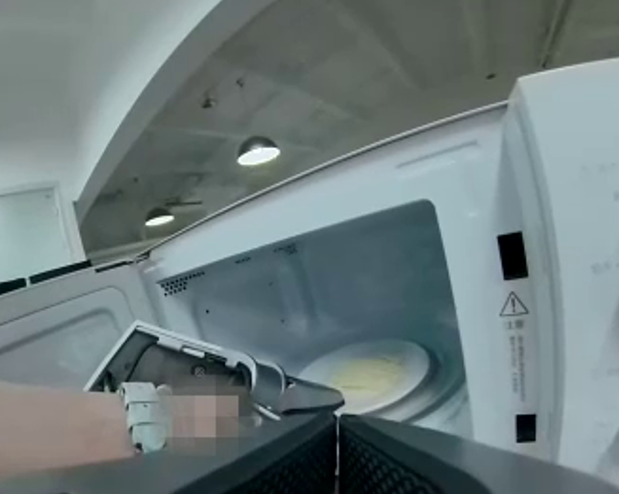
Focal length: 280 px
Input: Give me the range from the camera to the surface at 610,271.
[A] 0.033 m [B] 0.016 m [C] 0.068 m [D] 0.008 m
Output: [C] 0.068 m
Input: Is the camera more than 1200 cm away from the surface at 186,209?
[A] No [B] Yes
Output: [A] No
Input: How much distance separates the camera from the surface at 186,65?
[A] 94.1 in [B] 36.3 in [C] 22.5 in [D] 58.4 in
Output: [D] 58.4 in
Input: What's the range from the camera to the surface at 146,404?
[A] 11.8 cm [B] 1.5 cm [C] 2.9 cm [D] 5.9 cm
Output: [A] 11.8 cm
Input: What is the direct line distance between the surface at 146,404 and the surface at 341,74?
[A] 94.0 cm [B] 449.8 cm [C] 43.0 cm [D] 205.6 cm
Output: [B] 449.8 cm
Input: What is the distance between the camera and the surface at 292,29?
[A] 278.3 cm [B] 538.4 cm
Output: [A] 278.3 cm
